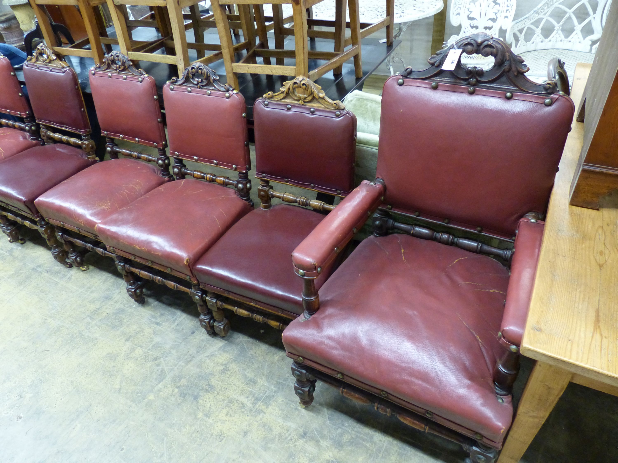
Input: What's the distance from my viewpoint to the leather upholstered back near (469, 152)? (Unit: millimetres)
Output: 1459
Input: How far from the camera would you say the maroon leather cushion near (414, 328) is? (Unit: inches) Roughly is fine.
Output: 53
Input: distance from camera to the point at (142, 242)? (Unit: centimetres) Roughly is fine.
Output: 179
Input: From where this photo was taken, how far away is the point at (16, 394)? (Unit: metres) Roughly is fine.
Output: 1.81
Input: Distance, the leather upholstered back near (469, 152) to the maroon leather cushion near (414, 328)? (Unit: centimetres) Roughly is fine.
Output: 53
